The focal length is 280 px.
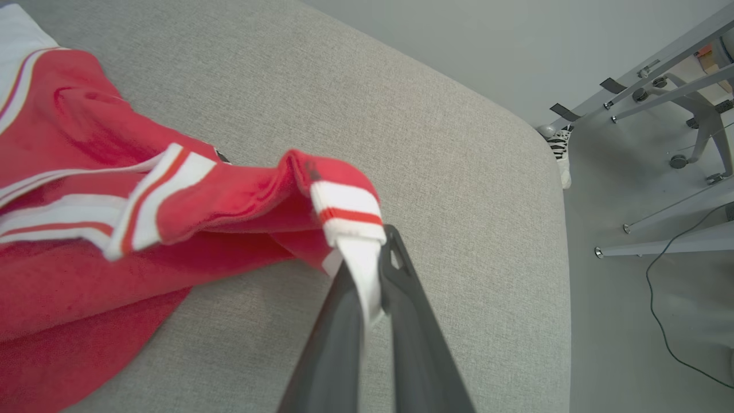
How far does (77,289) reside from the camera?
140 millimetres

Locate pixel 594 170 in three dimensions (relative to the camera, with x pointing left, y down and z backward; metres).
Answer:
(-0.886, -0.135, -1.074)

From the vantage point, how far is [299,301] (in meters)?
0.214

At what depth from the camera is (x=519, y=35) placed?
1.574 ft

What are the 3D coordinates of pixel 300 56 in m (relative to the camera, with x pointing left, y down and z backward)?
(0.070, -0.157, -0.294)

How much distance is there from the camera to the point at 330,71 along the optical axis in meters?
0.301

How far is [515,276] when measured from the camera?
297 millimetres

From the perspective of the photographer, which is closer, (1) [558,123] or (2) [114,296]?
(2) [114,296]

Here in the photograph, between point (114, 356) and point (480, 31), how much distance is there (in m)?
0.632

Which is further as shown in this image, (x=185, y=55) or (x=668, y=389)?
(x=668, y=389)

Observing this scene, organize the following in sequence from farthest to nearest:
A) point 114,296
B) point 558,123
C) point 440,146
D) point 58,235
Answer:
point 558,123, point 440,146, point 114,296, point 58,235

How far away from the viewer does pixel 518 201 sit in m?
0.338

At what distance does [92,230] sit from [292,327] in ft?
0.440

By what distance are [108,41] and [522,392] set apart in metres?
0.481

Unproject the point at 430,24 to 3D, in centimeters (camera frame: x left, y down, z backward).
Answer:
(-11.8, -33.1, -50.9)

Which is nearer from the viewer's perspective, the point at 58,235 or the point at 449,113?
the point at 58,235

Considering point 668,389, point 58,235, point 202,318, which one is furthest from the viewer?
point 668,389

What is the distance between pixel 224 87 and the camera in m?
0.247

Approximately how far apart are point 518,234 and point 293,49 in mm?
319

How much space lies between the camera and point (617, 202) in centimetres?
104.4

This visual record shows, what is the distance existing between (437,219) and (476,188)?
0.236ft

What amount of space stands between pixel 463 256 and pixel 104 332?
281 millimetres

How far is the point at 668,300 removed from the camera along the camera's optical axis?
0.955 m
